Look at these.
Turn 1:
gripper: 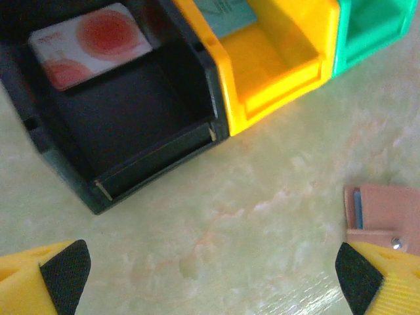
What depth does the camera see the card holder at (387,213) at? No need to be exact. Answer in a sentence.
From the viewpoint of this photo, the card holder at (387,213) is 24cm away.
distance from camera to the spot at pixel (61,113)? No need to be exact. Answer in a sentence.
The distance from the camera to the spot at pixel (61,113) is 21cm.
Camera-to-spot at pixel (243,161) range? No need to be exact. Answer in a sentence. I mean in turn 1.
The camera sees the spot at pixel (243,161) at a depth of 24cm.
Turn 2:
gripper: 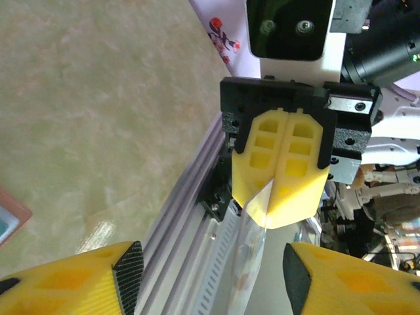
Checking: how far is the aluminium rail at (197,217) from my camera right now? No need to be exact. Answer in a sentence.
By my estimate, the aluminium rail at (197,217) is 43cm from the camera.
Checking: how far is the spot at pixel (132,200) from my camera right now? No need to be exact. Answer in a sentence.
The spot at pixel (132,200) lies at roughly 34cm from the camera.
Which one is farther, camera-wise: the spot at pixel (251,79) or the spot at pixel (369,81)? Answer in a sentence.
Of the spot at pixel (251,79) and the spot at pixel (369,81), the one farther from the camera is the spot at pixel (369,81).
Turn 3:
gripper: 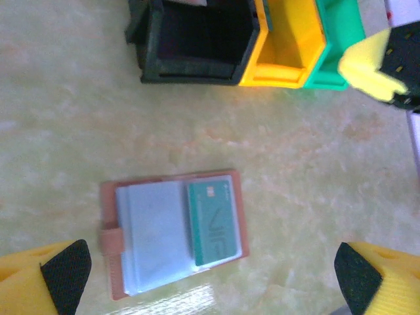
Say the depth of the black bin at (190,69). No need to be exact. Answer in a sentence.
The z-distance from the camera to the black bin at (190,69) is 26cm.
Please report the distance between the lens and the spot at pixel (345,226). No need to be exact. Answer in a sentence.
Along the camera's viewing axis, the spot at pixel (345,226) is 44cm out.
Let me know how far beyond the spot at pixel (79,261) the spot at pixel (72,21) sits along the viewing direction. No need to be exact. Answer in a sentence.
Compared with the spot at pixel (79,261), the spot at pixel (72,21) is farther from the lens by 16cm.
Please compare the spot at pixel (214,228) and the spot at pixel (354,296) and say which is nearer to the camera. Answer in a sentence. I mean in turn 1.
Of the spot at pixel (214,228) and the spot at pixel (354,296), nearest the camera position is the spot at pixel (354,296).
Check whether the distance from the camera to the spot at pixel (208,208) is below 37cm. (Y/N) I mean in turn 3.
Y
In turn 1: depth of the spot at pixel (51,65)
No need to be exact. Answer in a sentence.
The distance between the lens and the spot at pixel (51,65) is 22cm.
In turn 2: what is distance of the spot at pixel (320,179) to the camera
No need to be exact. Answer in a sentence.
From where the picture was taken, the spot at pixel (320,179) is about 13cm away.
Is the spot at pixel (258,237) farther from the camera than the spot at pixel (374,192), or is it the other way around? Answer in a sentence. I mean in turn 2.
Of the spot at pixel (258,237) and the spot at pixel (374,192), the one with the larger depth is the spot at pixel (374,192).
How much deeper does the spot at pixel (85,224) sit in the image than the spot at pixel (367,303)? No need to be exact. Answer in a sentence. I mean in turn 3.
The depth of the spot at pixel (85,224) exceeds that of the spot at pixel (367,303) by 15cm.
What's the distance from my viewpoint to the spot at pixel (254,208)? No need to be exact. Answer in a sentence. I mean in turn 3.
The camera sees the spot at pixel (254,208) at a depth of 33cm.
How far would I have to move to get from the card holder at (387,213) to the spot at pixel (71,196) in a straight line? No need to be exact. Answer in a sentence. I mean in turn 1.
A string stretched from the card holder at (387,213) to the spot at pixel (71,196) would measure 28cm.
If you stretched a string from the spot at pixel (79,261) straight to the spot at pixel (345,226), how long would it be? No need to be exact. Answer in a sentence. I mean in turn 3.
The estimated distance from the spot at pixel (345,226) to the spot at pixel (79,261) is 45cm.
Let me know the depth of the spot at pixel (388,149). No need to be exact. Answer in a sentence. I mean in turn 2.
In camera coordinates, the spot at pixel (388,149) has a depth of 39cm.
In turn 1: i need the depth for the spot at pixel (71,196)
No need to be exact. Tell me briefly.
The spot at pixel (71,196) sits 21cm from the camera.
